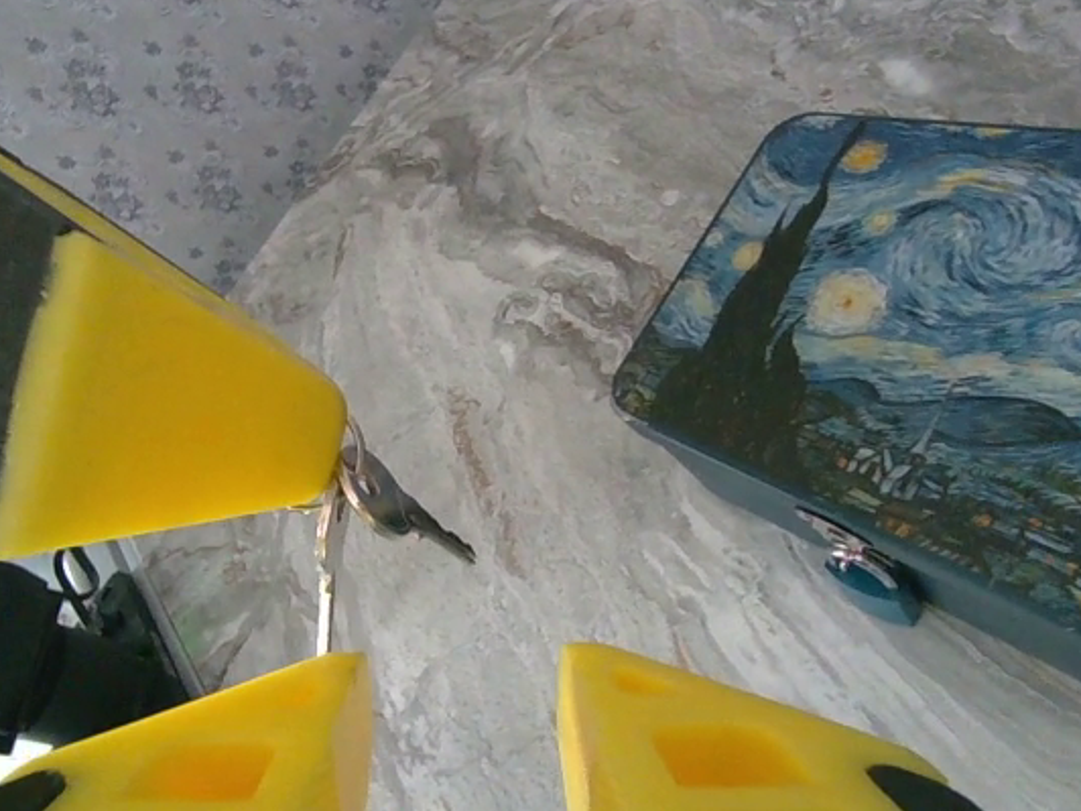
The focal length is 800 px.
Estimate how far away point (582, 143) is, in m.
0.470
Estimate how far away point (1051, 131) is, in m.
0.222
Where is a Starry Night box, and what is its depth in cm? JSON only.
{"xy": [870, 354], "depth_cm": 22.5}
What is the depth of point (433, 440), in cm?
43.0
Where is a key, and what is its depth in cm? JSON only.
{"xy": [378, 496], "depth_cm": 12.8}
